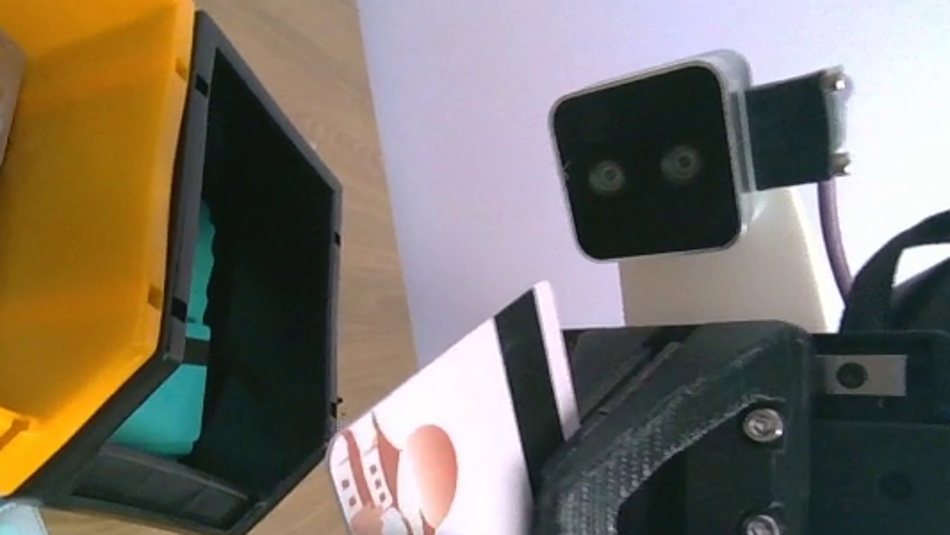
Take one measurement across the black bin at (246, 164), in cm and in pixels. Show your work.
Physical span ≈ 18.3 cm
Edge pixels: (154, 523), (298, 134)
Span in pixels = √((298 − 154)² + (523 − 134)²) = 415 px
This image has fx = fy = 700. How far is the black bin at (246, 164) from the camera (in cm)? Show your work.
Depth = focal length × physical span / span in pixels = 700 × 18.3 / 415 = 30.9 cm
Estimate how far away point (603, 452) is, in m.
0.107
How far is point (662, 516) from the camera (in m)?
0.153
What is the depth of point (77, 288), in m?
0.214
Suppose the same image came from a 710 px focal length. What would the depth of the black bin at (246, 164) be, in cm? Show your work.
Depth = focal length × physical span / span in pixels = 710 × 18.3 / 415 = 31.3 cm
